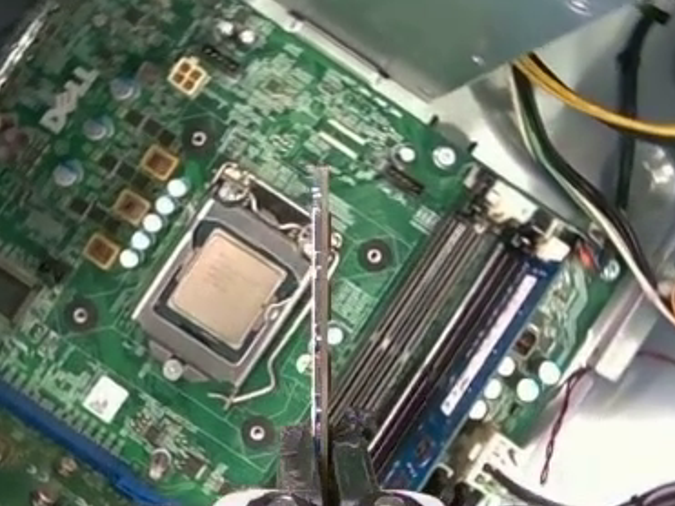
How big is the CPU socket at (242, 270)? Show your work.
Real size ≈ 6.7 cm
Edge pixels: (185, 362), (287, 199)
Apparent size = sqrt((287 - 185)^2 + (362 - 199)^2) = 192 px
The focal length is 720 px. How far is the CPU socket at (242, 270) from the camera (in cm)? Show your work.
Depth = focal length * real size / apparent size = 720 * 6.7 / 192 = 25.1 cm
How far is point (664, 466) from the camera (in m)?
0.28
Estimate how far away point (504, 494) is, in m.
0.23
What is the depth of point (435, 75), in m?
0.23
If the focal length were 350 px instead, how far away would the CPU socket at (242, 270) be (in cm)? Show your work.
Depth = focal length * real size / apparent size = 350 * 6.7 / 192 = 12.2 cm
